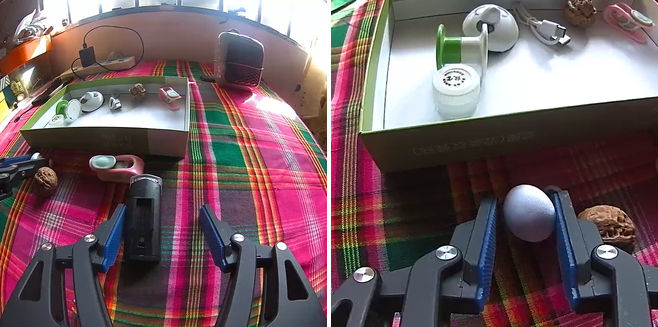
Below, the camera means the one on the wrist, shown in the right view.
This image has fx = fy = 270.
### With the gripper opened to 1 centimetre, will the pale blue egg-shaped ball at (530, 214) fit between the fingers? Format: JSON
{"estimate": false}

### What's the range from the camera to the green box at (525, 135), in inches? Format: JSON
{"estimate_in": 5.2}

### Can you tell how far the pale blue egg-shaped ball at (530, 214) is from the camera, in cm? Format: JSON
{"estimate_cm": 10.5}

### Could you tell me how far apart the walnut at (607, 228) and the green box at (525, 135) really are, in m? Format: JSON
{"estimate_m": 0.058}

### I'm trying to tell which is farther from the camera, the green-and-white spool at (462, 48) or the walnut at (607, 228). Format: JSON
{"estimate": "green-and-white spool"}

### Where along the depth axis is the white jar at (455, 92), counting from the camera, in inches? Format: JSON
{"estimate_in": 5.5}

